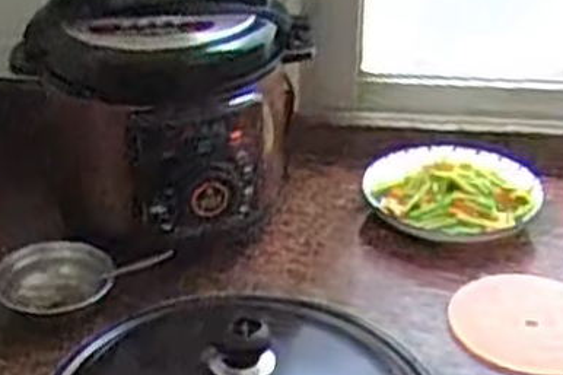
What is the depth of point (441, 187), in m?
1.04
